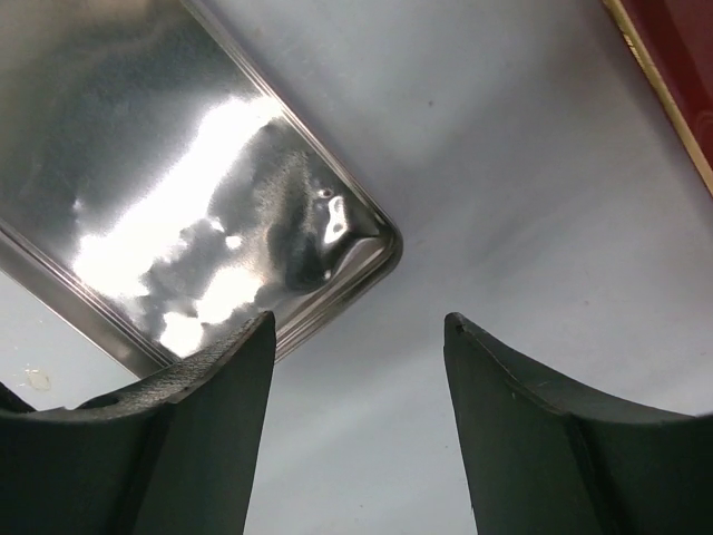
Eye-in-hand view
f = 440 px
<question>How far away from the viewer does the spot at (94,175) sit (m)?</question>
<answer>0.152 m</answer>
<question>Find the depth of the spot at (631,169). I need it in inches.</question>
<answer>5.6 in</answer>
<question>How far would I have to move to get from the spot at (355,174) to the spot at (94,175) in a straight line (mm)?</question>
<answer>93 mm</answer>
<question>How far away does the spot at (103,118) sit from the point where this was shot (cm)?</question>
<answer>14.4 cm</answer>
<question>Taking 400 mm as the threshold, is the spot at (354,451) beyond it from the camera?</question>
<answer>no</answer>
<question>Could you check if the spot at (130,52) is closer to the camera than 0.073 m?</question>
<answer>no</answer>
